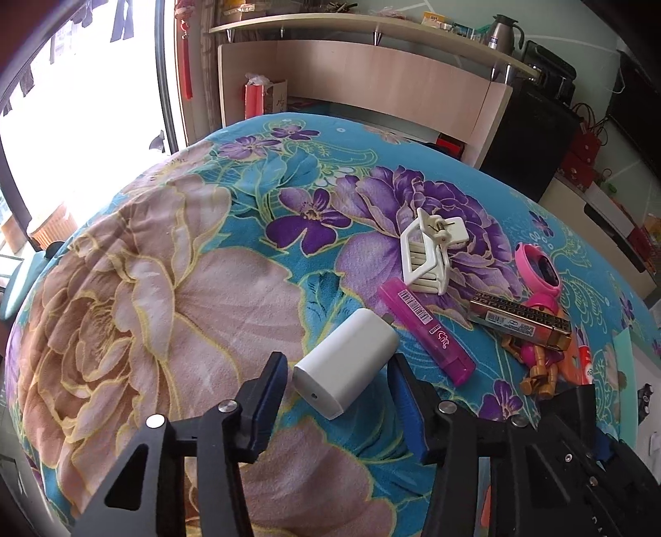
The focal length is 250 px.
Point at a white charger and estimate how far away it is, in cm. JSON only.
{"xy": [331, 375], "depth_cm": 9.2}
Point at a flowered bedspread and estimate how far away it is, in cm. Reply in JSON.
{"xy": [244, 247], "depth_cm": 17.0}
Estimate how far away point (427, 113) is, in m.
1.014
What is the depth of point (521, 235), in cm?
23.3
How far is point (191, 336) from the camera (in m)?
0.129
